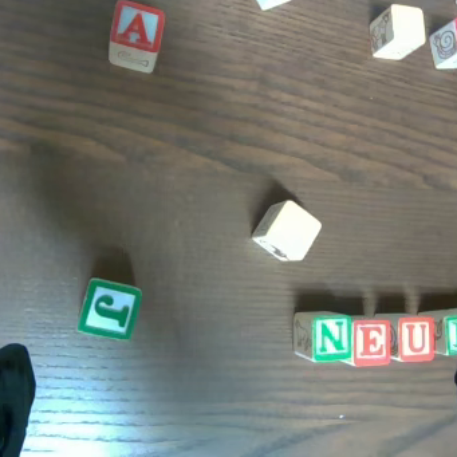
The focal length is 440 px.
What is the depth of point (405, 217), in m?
0.354
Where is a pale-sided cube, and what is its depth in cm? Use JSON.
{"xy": [397, 28], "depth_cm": 33.4}
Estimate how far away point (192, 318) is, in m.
0.292
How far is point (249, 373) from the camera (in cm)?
30.0
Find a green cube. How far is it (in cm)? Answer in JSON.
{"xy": [111, 302], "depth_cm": 24.8}
